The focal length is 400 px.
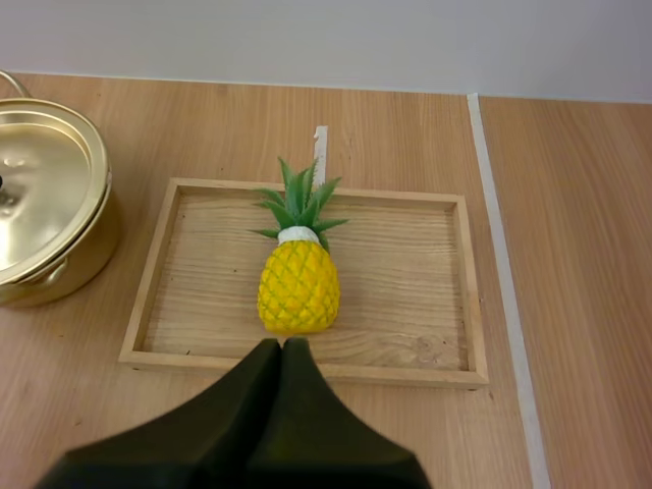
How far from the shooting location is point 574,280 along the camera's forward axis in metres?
0.34

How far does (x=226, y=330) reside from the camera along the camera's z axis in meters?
0.30

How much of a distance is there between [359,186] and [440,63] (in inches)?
6.30

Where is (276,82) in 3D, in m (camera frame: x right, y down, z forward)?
(-0.057, -0.183, 0.433)

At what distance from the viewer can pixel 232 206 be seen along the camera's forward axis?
0.35 meters

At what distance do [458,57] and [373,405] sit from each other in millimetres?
343

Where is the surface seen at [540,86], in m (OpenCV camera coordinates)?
(0.230, -0.176, 0.424)

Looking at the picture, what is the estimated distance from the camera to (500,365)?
30.5 cm

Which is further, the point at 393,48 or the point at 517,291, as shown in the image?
the point at 393,48

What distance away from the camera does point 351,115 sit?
418 millimetres

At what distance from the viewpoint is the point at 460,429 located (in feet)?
0.93

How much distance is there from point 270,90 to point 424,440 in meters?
0.37

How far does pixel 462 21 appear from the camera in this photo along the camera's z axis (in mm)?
363

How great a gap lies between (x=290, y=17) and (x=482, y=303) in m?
0.31

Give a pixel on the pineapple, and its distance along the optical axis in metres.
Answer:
(297,286), 0.259 metres

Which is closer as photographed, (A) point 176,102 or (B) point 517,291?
(B) point 517,291

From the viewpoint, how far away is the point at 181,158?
38.7cm

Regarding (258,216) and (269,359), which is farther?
(258,216)
